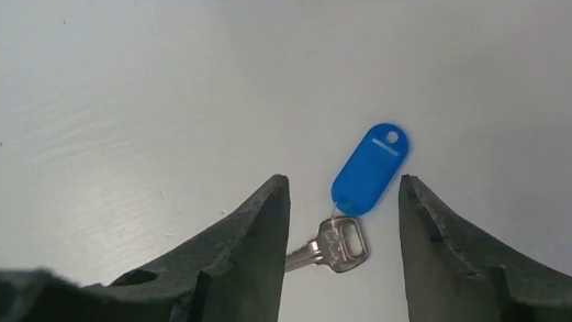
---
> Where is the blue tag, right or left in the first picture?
right
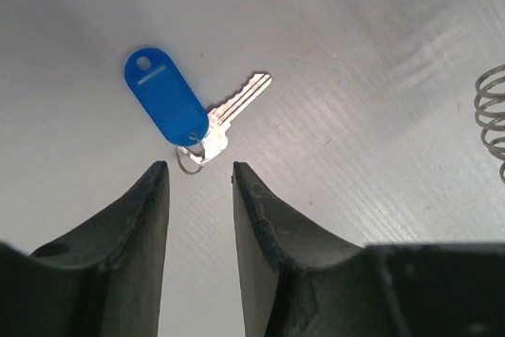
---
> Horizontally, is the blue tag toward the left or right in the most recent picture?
left
